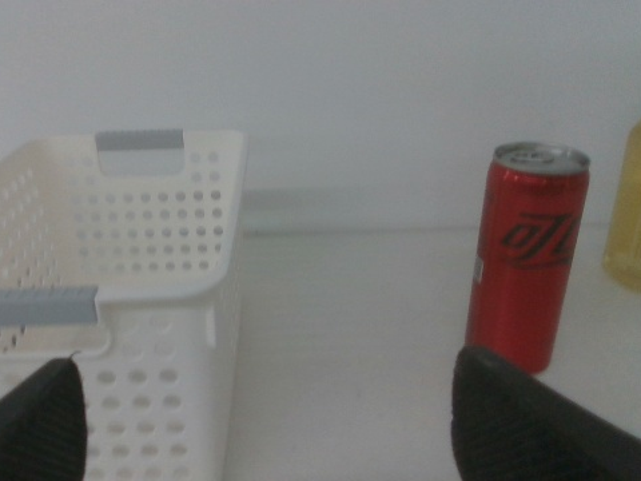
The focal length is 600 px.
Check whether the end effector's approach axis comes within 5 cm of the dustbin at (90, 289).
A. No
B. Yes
A
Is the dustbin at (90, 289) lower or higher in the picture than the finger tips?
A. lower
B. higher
B
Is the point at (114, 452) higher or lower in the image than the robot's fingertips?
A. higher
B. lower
B
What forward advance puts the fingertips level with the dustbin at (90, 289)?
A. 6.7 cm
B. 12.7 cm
B
